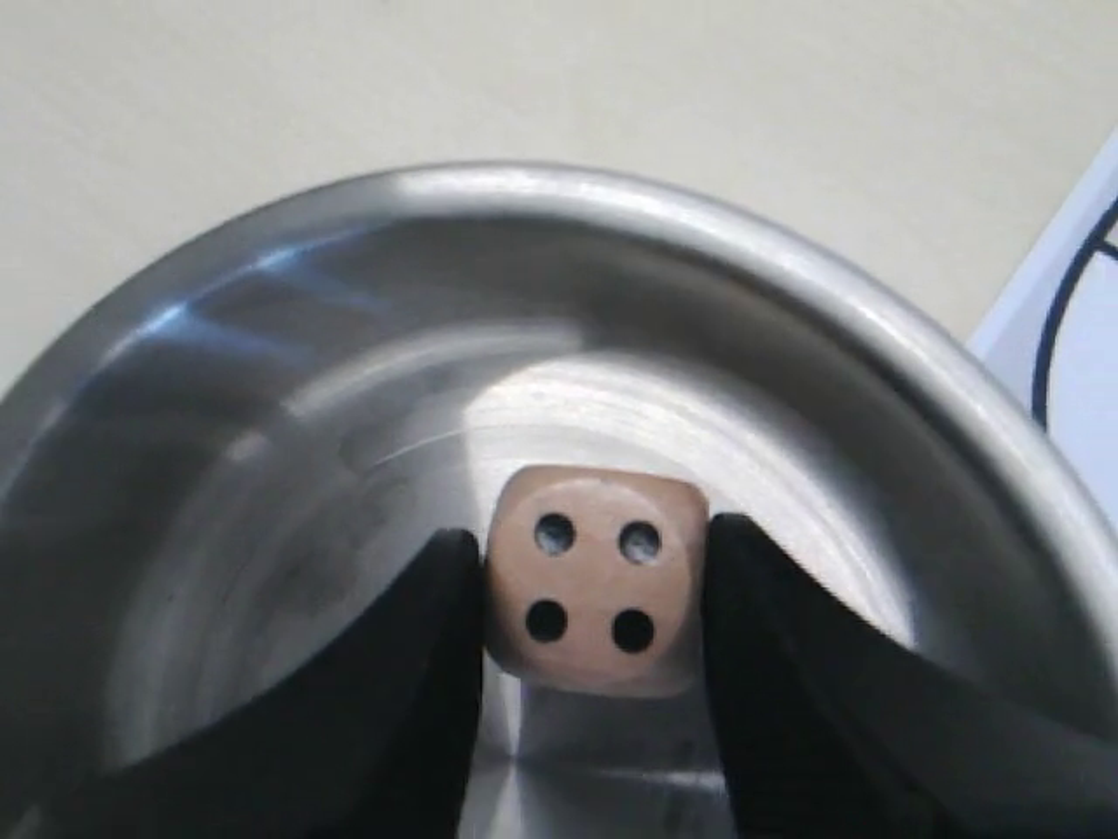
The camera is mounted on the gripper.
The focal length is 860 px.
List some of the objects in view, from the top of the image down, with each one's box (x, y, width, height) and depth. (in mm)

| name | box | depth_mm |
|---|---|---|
| white paper | [970, 131, 148, 393] | 150 |
| metal bowl | [0, 166, 1118, 671] | 161 |

